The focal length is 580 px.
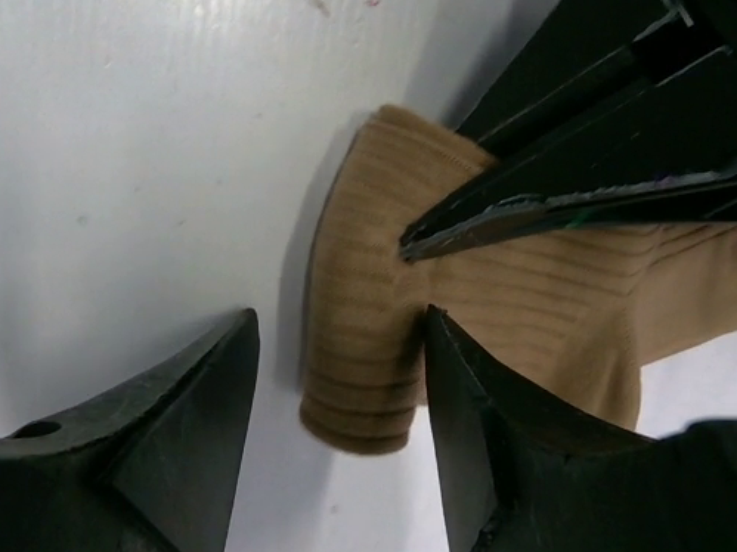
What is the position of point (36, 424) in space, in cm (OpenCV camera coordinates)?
(-4.5, 2.0, 7.8)

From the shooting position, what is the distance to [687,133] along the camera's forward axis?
0.104m

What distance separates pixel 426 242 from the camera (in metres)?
0.139

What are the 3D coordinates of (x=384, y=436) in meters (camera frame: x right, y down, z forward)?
(0.004, 0.042, 0.155)

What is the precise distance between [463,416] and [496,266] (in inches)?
3.23

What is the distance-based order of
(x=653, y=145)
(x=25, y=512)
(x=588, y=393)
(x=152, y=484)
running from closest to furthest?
(x=25, y=512) < (x=152, y=484) < (x=653, y=145) < (x=588, y=393)

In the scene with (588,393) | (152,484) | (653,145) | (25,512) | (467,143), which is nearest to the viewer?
(25,512)

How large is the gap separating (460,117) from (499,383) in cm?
9.0

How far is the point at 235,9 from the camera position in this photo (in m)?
0.126

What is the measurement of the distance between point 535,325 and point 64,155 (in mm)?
137

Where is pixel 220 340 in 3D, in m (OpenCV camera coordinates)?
(-0.030, 0.013, 0.119)

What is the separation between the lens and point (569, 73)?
11.9cm

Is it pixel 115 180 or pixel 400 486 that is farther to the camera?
pixel 400 486

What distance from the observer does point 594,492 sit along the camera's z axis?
0.048m

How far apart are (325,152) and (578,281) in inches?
3.50

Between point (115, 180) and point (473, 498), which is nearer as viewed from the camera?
point (473, 498)

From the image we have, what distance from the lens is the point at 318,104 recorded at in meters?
0.142

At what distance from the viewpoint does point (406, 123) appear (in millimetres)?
137

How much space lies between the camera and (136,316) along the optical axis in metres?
0.137

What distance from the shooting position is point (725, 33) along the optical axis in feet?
0.329

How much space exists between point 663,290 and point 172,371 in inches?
6.96

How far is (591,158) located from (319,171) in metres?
0.066

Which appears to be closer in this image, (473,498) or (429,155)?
(473,498)
